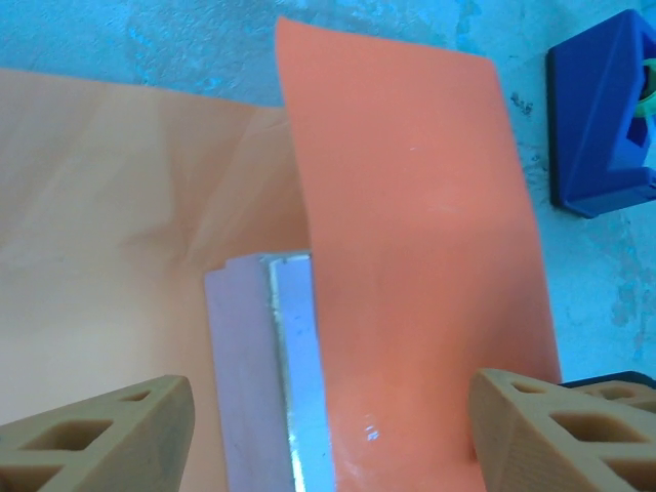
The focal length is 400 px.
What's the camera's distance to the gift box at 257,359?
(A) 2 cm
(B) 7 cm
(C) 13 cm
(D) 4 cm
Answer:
(C) 13 cm
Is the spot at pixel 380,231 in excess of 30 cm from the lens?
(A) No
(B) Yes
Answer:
(A) No
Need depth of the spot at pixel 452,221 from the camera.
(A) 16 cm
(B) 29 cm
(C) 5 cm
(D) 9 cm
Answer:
(A) 16 cm
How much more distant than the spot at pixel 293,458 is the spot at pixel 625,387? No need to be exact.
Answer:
4 cm
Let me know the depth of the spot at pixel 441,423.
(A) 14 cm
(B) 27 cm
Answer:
(A) 14 cm
